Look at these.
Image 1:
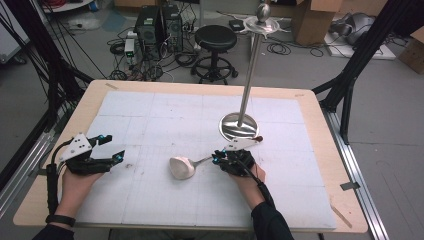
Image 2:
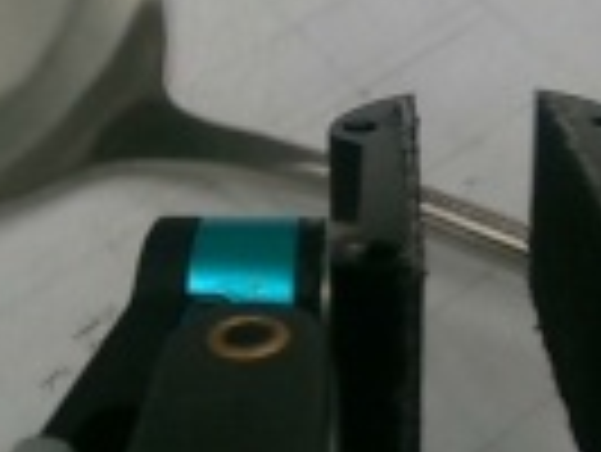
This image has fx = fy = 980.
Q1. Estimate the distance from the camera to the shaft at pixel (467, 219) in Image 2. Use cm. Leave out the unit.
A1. 14.9

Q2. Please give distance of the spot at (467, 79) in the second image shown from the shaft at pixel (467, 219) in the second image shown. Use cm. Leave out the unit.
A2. 2.8

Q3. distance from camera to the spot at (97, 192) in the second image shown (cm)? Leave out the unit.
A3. 15.8

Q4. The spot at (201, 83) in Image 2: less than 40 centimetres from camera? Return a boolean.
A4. True

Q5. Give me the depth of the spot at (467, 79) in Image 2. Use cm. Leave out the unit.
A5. 16.4

